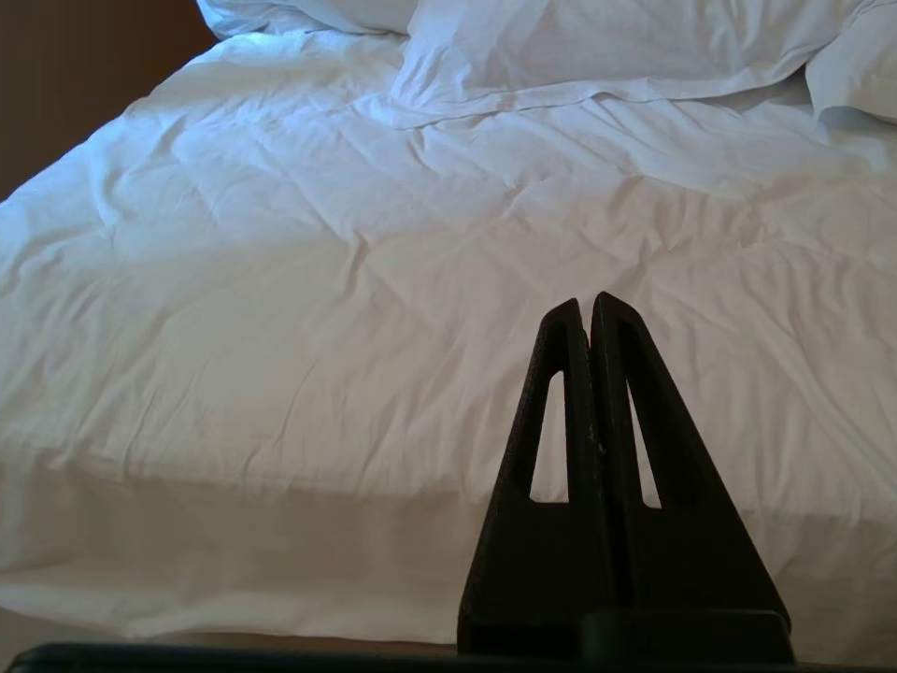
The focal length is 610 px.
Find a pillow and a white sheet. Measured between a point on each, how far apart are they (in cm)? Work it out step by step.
Pillow: pixel (505, 54), depth ≈ 93.2 cm
White sheet: pixel (244, 300), depth ≈ 62.1 cm
Gap in the image plane ≈ 47.5 cm
Depth gap = 93.2 - 62.1 = 31.1 cm
Straight-line distance = √(gap in the image plane² + depth gap²) = √(47.5² + 31.1²) = 56.8 cm
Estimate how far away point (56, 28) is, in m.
1.70
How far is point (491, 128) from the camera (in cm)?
90.3
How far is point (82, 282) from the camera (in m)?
0.64
